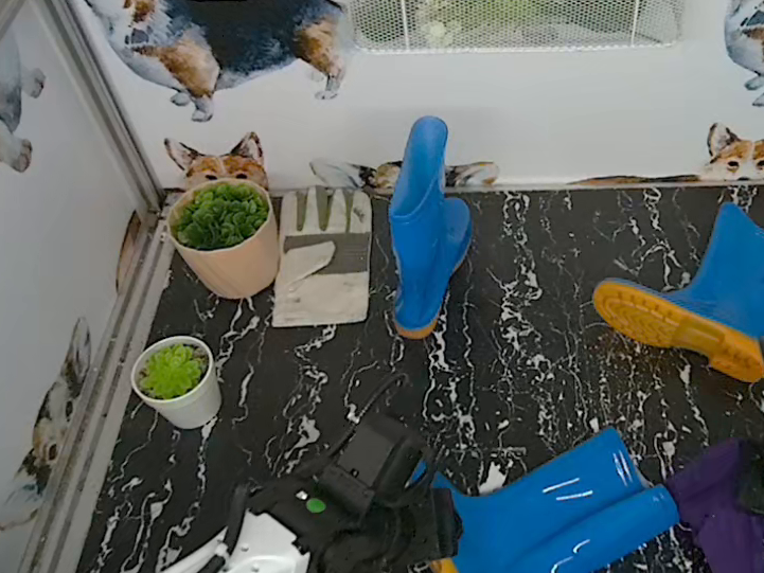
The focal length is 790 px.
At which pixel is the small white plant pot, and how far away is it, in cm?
(174, 373), 91.0 cm
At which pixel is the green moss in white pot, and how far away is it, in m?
(172, 370), 0.909 m
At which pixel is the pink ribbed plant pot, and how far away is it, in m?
(252, 267), 1.029 m
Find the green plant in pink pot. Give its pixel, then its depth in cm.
(217, 216), 104.0 cm
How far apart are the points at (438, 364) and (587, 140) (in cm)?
43.2
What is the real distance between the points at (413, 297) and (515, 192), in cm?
32.1
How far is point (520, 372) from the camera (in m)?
1.03
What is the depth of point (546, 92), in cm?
113.8
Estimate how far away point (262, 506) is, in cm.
60.0
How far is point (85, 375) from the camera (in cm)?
108.3
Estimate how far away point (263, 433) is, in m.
0.98
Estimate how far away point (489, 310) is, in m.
1.10
